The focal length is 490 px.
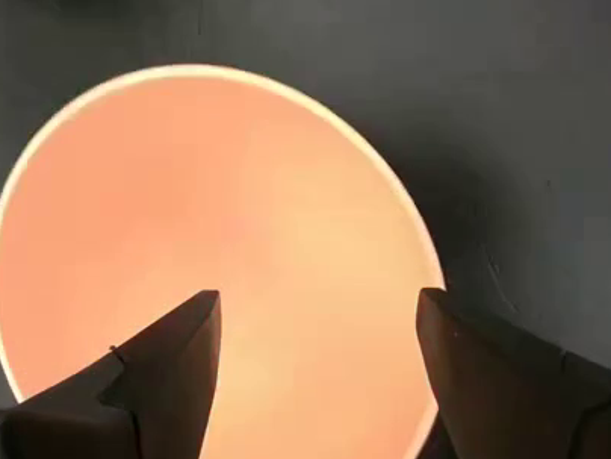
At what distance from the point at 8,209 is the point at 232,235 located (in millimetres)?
85

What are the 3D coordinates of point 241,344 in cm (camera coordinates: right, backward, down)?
(-2.9, -21.6, 5.1)

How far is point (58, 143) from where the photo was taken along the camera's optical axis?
15.2 cm

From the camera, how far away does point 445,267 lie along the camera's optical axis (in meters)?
0.203

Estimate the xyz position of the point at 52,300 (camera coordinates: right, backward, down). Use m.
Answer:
(-0.097, -0.179, 0.027)

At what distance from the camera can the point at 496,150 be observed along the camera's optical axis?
0.192 metres

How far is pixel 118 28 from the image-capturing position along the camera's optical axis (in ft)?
0.714

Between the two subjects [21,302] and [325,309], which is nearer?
[21,302]

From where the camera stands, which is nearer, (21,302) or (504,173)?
(21,302)

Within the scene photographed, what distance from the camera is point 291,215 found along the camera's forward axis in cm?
19.8

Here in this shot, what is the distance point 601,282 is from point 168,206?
0.168m

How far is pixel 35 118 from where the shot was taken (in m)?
0.234

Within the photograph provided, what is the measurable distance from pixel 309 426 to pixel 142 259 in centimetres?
9.4

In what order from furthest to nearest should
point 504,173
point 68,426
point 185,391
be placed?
point 504,173, point 185,391, point 68,426

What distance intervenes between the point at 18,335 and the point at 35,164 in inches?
2.57

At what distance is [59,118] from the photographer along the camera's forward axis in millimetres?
147

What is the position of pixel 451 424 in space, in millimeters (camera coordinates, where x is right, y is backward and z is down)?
(27, -92, 36)

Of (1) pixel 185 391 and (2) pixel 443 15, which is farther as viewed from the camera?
(2) pixel 443 15

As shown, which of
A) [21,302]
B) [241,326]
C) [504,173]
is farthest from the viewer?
[241,326]

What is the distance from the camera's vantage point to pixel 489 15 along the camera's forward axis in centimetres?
18.6

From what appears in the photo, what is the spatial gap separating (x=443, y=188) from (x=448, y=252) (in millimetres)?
26

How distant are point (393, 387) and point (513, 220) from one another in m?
0.080

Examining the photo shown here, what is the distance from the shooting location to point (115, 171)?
0.171 metres
